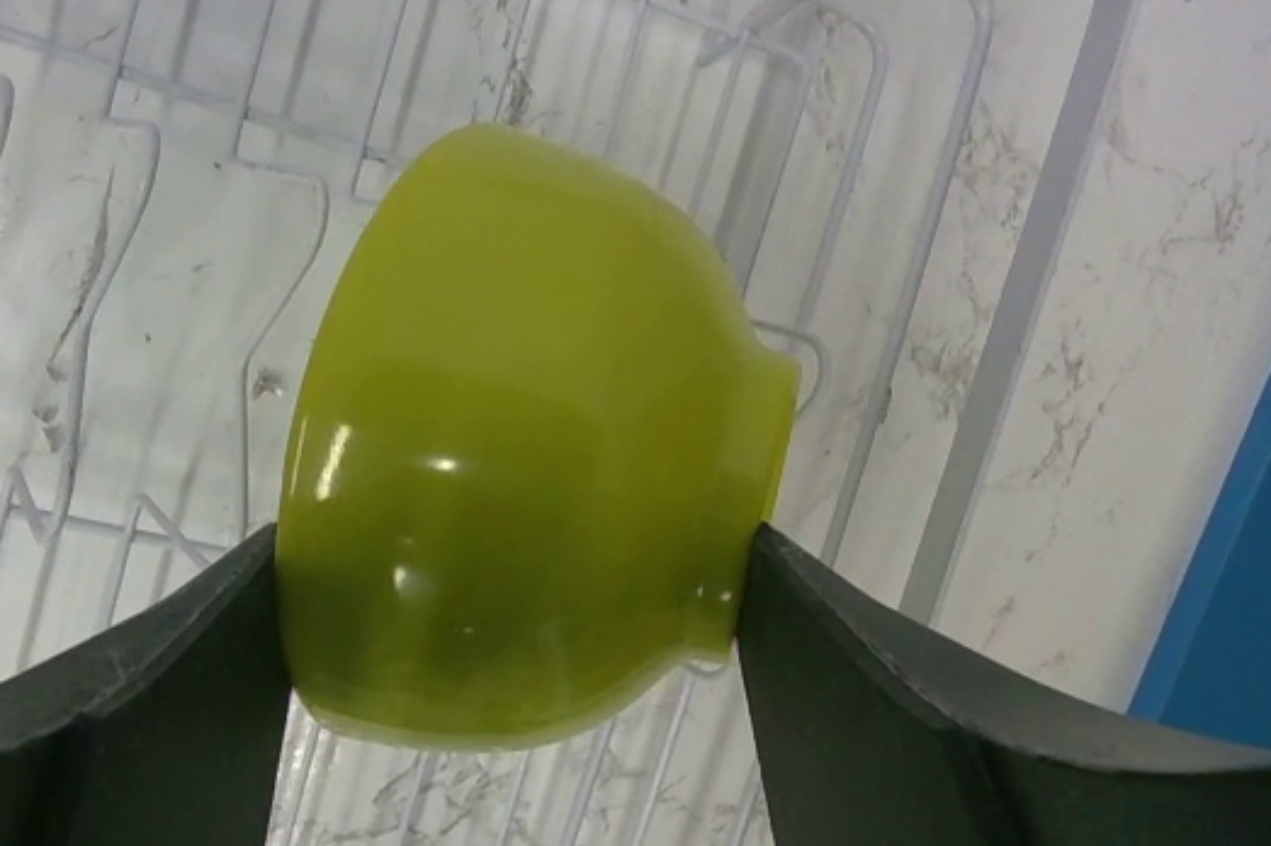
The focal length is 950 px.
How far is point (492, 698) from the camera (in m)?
0.13
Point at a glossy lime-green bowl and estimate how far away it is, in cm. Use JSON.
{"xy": [543, 426], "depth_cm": 12.2}
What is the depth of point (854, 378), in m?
0.30
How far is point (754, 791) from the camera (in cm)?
31.7
